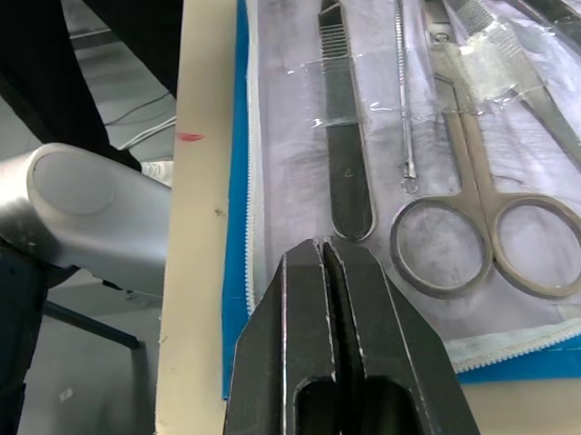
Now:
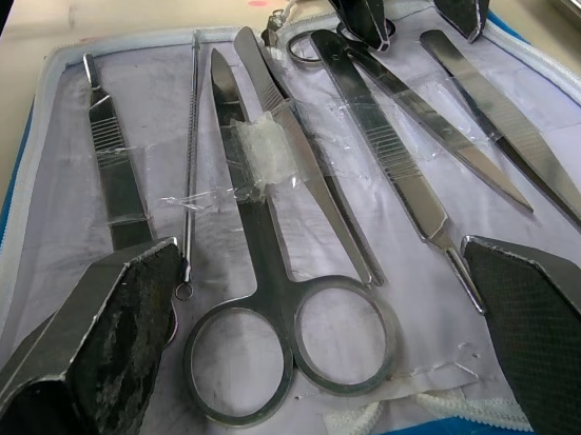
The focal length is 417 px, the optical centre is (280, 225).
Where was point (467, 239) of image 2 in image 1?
out of view
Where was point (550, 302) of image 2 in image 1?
on the gripper
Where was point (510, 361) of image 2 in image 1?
on the gripper
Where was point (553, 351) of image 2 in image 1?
on the gripper
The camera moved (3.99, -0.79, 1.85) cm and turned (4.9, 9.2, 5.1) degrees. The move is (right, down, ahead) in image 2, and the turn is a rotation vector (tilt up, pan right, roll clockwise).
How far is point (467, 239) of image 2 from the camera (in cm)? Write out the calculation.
In image 1: out of view, so can't triangulate
Depth by eye ~ 9.4 cm
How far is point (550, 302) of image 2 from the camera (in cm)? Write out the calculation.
In image 1: it moves with the camera, so can't triangulate
Depth by eye ~ 6.6 cm
